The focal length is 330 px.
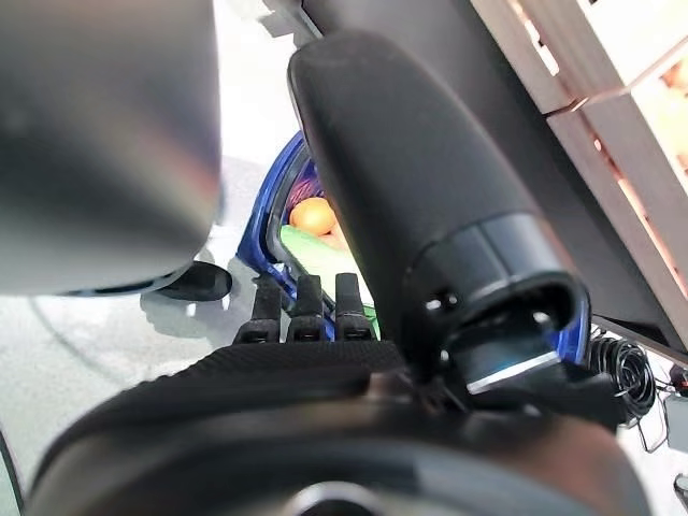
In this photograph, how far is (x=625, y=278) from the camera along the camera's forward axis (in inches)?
18.98

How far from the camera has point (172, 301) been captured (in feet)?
1.908

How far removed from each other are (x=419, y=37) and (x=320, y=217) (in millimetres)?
307

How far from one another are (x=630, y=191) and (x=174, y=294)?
67.0 cm

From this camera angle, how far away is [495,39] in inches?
15.17

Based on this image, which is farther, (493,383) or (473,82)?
(473,82)

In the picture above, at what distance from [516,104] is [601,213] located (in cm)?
18.5

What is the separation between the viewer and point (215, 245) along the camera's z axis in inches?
23.99

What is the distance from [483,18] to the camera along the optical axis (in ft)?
1.240

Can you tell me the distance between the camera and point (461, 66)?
457 millimetres

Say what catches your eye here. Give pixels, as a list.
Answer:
- basket (272, 221)

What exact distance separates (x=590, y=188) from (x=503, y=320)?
1.560 feet

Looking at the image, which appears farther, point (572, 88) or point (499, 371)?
point (572, 88)

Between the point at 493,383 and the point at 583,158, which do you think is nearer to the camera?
the point at 493,383

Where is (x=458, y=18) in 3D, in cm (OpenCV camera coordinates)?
(15.1, -29.7, 41.1)

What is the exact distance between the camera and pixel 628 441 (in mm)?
938

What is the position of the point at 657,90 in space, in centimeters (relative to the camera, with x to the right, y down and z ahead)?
(31.9, -16.2, 31.8)

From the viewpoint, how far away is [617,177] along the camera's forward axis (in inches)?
14.77
